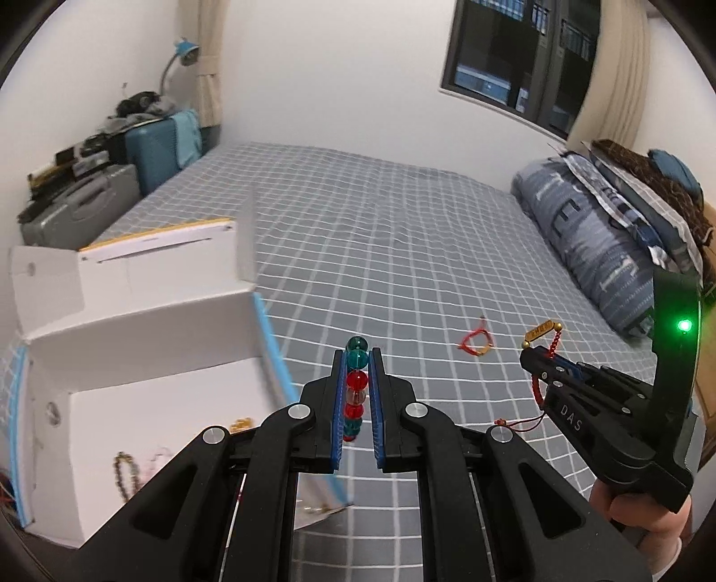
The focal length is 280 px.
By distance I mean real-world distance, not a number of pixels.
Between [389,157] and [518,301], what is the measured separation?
2.752ft

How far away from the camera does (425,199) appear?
0.926 meters

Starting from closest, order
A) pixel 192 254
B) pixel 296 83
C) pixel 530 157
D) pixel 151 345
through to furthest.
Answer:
pixel 151 345 < pixel 192 254 < pixel 296 83 < pixel 530 157

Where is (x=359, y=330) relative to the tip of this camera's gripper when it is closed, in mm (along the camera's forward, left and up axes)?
(297, -6, -22)

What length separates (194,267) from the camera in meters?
0.434

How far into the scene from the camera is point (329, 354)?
1.245 feet

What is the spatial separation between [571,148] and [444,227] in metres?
0.899

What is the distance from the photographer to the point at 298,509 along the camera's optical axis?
0.702 ft

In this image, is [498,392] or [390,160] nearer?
[498,392]

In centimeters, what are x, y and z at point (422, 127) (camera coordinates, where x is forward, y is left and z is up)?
(99.7, -28.2, 70.8)

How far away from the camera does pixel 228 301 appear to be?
0.887 feet

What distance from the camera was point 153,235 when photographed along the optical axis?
388mm

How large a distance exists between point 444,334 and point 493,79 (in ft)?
4.449

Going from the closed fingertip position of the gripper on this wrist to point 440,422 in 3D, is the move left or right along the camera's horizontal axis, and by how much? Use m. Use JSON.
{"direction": "right", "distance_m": 0.024}

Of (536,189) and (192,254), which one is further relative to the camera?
(536,189)

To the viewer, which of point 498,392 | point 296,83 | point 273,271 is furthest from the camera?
point 296,83

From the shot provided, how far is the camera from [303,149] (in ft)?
3.428

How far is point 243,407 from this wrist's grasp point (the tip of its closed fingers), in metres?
0.234

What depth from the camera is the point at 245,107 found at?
956 mm

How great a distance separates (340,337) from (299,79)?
3.602 feet

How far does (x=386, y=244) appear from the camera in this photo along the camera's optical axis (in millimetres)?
665

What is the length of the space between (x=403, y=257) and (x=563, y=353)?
426 mm

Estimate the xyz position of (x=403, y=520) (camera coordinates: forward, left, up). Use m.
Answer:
(0.218, -0.051, -0.244)

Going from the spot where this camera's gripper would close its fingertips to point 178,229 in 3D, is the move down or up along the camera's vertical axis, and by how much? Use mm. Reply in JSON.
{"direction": "up", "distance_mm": 150}

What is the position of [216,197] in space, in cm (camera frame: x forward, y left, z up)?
(73.6, 43.0, 29.9)

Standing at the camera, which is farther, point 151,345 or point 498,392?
point 498,392

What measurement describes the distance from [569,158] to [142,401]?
139.4 centimetres
